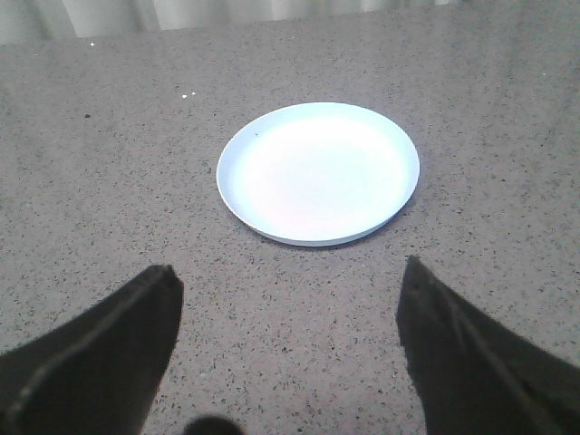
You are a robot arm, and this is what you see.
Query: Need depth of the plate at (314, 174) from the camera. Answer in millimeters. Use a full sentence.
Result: The plate at (314, 174) lies at roughly 425 millimeters from the camera.
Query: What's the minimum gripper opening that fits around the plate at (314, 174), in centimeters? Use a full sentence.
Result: The plate at (314, 174) measures 18.1 centimeters across.
